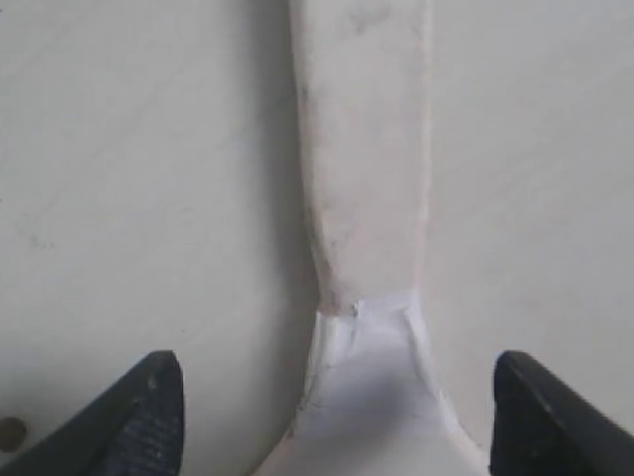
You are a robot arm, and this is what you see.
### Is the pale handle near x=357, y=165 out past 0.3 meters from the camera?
no

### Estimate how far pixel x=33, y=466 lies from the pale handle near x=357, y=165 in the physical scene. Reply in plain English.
0.075 meters

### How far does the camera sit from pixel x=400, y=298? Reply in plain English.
The camera is 0.136 meters from pixel x=400, y=298.

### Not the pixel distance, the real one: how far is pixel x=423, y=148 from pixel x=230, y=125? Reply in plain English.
Estimated: 0.041 meters.

